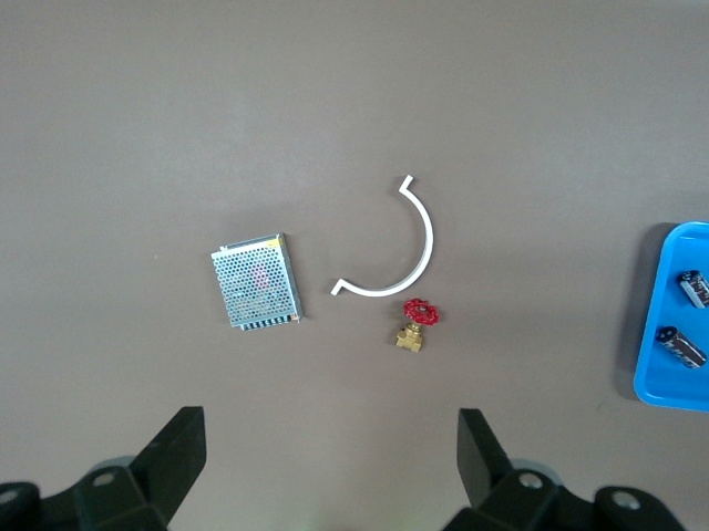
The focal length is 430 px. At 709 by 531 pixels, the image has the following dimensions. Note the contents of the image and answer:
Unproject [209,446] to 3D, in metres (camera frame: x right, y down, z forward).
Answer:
(-0.240, 0.285, 0.691)

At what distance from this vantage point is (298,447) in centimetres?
68.3

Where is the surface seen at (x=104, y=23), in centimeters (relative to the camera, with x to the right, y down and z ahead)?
(-35.4, -34.5, 59.4)

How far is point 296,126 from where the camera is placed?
603 millimetres

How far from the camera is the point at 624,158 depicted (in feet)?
1.920

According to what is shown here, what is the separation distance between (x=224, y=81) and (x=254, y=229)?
211mm

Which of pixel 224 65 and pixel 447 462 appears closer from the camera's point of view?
pixel 224 65

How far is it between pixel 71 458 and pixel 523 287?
2.550 feet

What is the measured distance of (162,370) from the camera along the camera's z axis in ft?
2.209

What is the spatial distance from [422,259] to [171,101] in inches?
16.60

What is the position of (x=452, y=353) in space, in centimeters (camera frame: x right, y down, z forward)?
(14.2, 12.5, 64.3)

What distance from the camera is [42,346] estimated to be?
0.678 meters

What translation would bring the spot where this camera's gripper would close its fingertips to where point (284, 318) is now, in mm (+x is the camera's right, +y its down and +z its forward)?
(-96, 7, 456)

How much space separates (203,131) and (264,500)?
0.590 m

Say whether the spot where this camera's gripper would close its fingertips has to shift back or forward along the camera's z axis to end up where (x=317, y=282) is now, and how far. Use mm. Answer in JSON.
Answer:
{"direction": "forward", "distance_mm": 473}

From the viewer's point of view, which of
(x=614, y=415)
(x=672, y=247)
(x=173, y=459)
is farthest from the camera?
(x=614, y=415)

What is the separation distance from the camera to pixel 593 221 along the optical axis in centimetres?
60.1

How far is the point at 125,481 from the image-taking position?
104 mm

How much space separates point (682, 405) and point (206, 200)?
744 millimetres

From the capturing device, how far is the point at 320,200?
61.8 centimetres

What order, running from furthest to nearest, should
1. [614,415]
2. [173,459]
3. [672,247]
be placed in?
[614,415]
[672,247]
[173,459]

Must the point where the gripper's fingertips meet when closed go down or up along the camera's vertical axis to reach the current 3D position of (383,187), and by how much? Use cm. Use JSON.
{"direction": "up", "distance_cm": 18.0}

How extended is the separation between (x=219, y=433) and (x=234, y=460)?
0.172ft

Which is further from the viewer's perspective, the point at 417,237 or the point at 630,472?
the point at 630,472

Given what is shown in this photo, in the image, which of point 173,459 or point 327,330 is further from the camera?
point 327,330

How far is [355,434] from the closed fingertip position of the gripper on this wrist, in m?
0.546

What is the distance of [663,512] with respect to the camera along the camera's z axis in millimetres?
93
